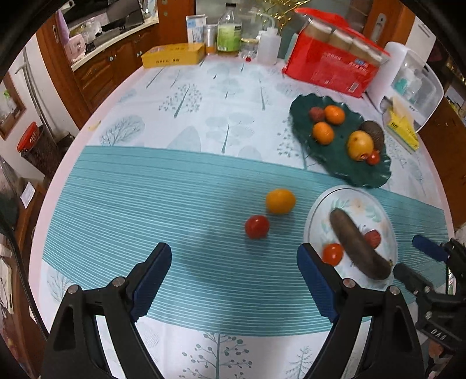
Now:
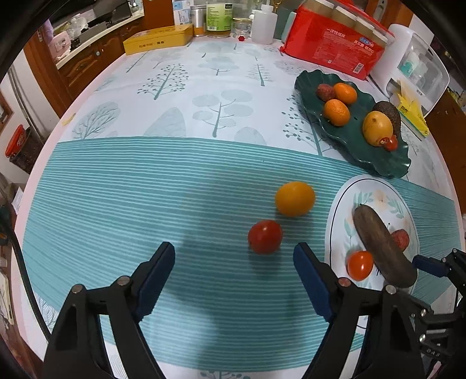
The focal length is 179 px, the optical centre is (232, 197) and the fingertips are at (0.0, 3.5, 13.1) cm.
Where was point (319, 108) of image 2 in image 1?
[309, 130]
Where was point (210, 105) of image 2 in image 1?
[220, 125]
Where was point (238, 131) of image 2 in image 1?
[241, 149]
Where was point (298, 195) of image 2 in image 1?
[282, 199]
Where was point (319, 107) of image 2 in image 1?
[309, 128]
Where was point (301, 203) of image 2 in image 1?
[284, 205]
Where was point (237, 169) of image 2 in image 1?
[239, 178]
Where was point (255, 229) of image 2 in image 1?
[249, 221]
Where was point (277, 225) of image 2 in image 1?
[266, 219]
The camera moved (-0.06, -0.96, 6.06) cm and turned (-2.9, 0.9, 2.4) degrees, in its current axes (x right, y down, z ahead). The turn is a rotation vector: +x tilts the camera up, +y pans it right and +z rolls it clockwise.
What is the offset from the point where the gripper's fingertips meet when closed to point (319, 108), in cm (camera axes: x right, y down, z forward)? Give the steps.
Match in image 1: (309, 130)
Lens distortion: too large to triangulate
Depth ≈ 22.1 cm
Right of the camera ≈ 13.0 cm
Down from the camera ≈ -13.2 cm
From the fingertips = (right, down, depth) − fingertips = (13.0, -13.2, 22.1) − (0.0, 3.5, 13.1) = (13.0, -16.7, 9.0) cm
Between the fingers? no
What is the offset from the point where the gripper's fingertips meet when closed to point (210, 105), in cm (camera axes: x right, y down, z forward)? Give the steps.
Match in image 1: (220, 125)
Lens distortion: too large to triangulate
Depth ≈ 21.4 cm
Right of the camera ≈ -2.8 cm
Down from the camera ≈ -12.3 cm
From the fingertips = (right, down, depth) − fingertips = (-2.8, -12.3, 21.4) − (0.0, 3.5, 13.1) = (-2.8, -15.8, 8.3) cm
Between the fingers? no
